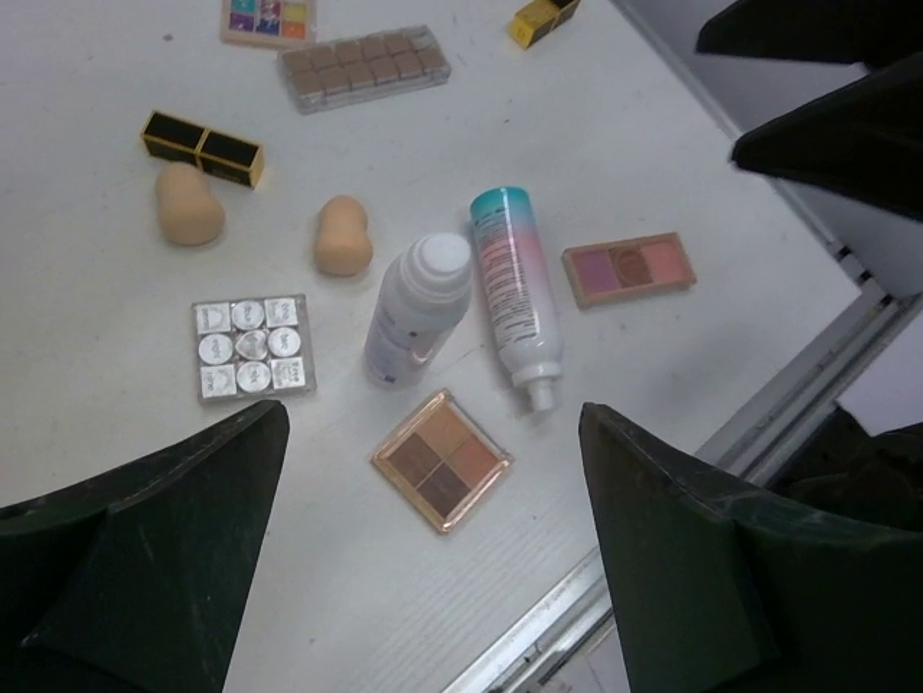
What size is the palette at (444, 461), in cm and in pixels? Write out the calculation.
True size ≈ 6.9 cm
Edges: (404, 420), (478, 497)
Size in pixels = √((478 - 404)² + (497 - 420)²) = 107 px
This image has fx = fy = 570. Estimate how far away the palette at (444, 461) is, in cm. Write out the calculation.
Distance from the camera = focal length · true size / size in pixels = 570 · 6.9 / 107 = 36.8 cm
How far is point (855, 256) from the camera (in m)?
0.55
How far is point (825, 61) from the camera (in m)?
0.26
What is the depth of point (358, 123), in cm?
43.6
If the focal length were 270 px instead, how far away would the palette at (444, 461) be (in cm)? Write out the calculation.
Distance from the camera = focal length · true size / size in pixels = 270 · 6.9 / 107 = 17.4 cm
